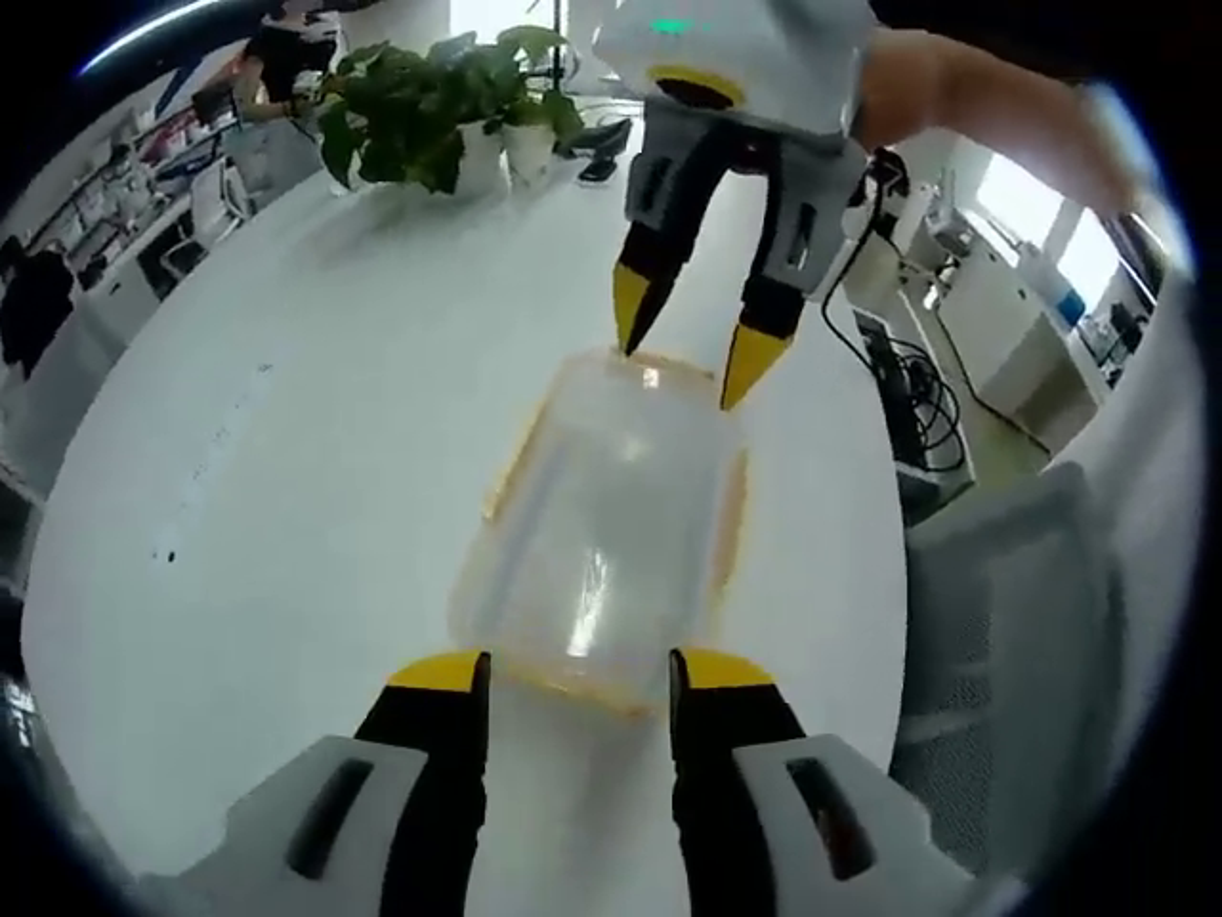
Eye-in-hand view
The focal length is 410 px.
Can the hand, opened 5 in, get around the container at pixel (600,562)?
A) No
B) Yes
A
what depth is the container at pixel (600,562) at
A) 9.2 in
B) 5.7 in
A
